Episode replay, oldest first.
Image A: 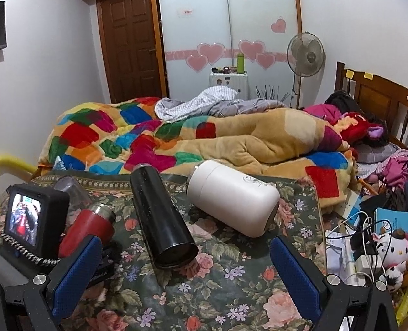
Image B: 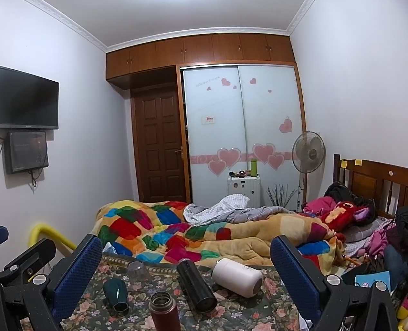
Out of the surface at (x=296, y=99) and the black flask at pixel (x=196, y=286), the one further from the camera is the surface at (x=296, y=99).
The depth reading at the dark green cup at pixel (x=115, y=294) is 40.7 cm.
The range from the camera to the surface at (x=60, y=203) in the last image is 138.9 cm.
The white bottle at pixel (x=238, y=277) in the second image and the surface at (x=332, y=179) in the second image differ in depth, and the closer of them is the white bottle at pixel (x=238, y=277) in the second image.
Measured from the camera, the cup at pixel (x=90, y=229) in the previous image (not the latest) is 21.7 cm away.
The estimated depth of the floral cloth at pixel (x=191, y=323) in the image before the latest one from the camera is 18.5 cm.
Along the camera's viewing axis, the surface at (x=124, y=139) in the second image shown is 290.7 cm out.
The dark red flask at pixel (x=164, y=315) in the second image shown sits 30.9 cm from the camera.
